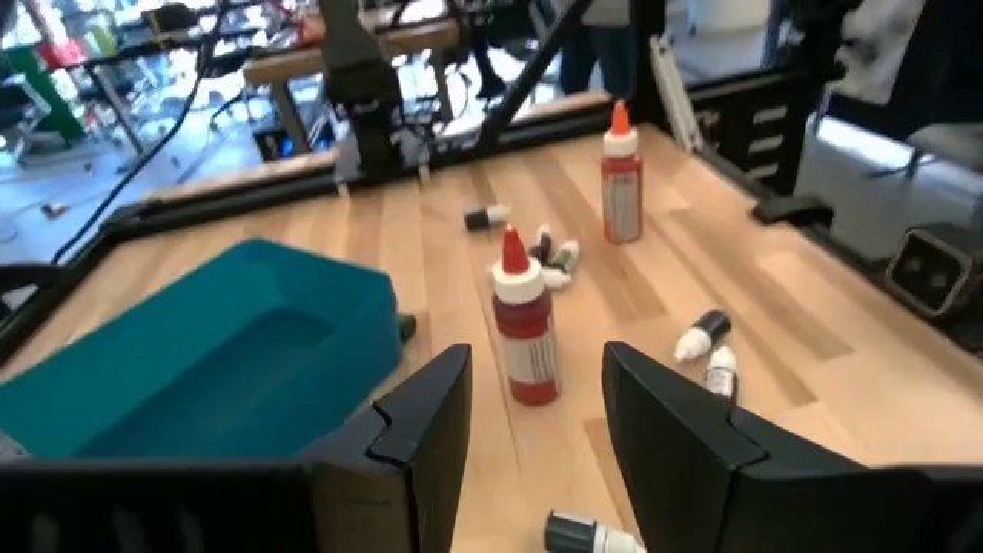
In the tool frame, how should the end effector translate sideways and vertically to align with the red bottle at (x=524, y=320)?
To line the gripper up with the red bottle at (x=524, y=320) in its own frame, it should move 6 mm to the right and 58 mm down.
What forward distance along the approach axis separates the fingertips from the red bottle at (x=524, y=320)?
Measured along the approach axis, the fingertips are short of the red bottle at (x=524, y=320) by 154 mm.
